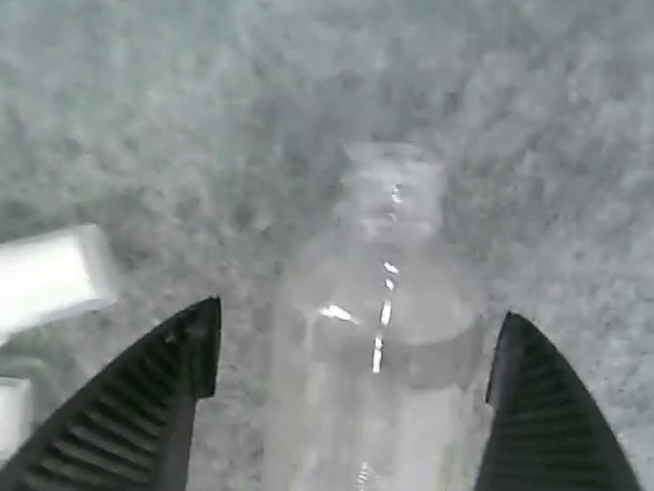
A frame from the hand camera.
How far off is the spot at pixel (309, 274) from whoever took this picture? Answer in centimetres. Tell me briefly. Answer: Maybe 13.8 cm.
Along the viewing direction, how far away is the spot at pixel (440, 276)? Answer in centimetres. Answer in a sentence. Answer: It's roughly 14.0 cm from the lens.
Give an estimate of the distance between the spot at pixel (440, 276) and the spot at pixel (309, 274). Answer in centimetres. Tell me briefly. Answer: ~2.9 cm
